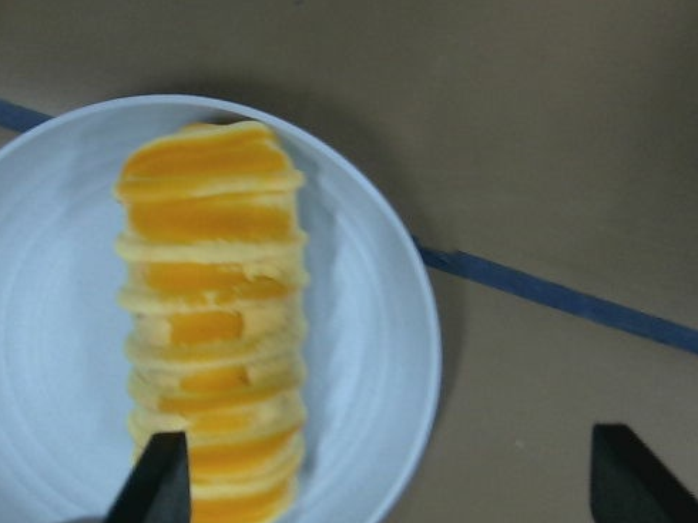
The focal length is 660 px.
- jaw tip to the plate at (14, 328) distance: 17.3 cm
